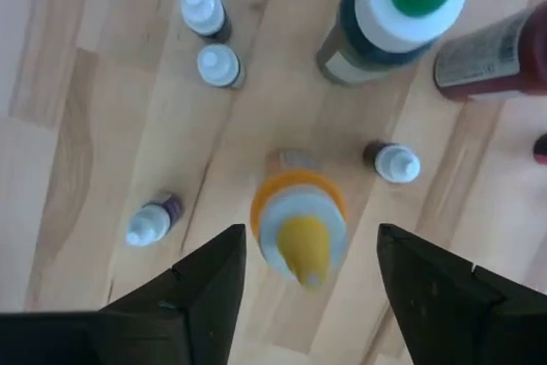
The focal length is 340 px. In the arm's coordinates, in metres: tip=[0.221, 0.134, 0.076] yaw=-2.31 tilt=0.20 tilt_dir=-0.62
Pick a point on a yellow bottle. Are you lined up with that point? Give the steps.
Yellow bottle: at (296, 211)
Going straight down, the gripper lands at: (319, 242)
Gap right in the picture: about -0.007 m
Gap up in the picture: about 0.012 m
Picture right, in the arm's axes = (cos(yaw), sin(yaw)) = (cos(-2.31), sin(-2.31)) = (-0.674, -0.739)
Picture up, in the arm's axes = (-sin(yaw), cos(yaw)) = (0.739, -0.674)
Move = gap right * picture right + gap up * picture up = -0.007 * (-0.674, -0.739) + 0.012 * (0.739, -0.674) = (0.014, -0.003) m
Target = tip + move = (0.221, 0.134) + (0.014, -0.003) = (0.235, 0.131) m
Length of the move = sqrt(0.014^2 + (-0.003)^2) = 0.014 m
Lined up (within 0.02 m)? 0.014 < 0.02, so yes
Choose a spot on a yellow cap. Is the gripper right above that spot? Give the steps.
Yellow cap: at (304, 236)
Going straight down, the gripper lands at: (319, 242)
Gap right in the picture: about -0.005 m
Gap up in the picture: about 0.007 m
Picture right, in the arm's axes = (cos(yaw), sin(yaw)) = (cos(-2.31), sin(-2.31)) = (-0.674, -0.739)
Picture up, in the arm's axes = (-sin(yaw), cos(yaw)) = (0.739, -0.674)
Move = gap right * picture right + gap up * picture up = -0.005 * (-0.674, -0.739) + 0.007 * (0.739, -0.674) = (0.009, -0.001) m
Target = tip + move = (0.221, 0.134) + (0.009, -0.001) = (0.230, 0.133) m
Length of the move = sqrt(0.009^2 + (-0.001)^2) = 0.009 m
Lined up (within 0.02 m)? 0.009 < 0.02, so yes
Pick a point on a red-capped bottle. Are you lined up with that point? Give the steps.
Red-capped bottle: at (545, 52)
Going straight down, the gripper lands at: (319, 242)
Gap right in the picture: about 0.074 m
Gap up in the picture: about 0.062 m
Picture right, in the arm's axes = (cos(yaw), sin(yaw)) = (cos(-2.31), sin(-2.31)) = (-0.674, -0.739)
Picture up, in the arm's axes = (-sin(yaw), cos(yaw)) = (0.739, -0.674)
Move = gap right * picture right + gap up * picture up = 0.074 * (-0.674, -0.739) + 0.062 * (0.739, -0.674) = (-0.004, -0.096) m
Target = tip + move = (0.221, 0.134) + (-0.004, -0.096) = (0.217, 0.038) m
Length of the move = sqrt((-0.004)^2 + (-0.096)^2) = 0.096 m
Lined up (within 0.02 m)? 0.096 >= 0.02, so no
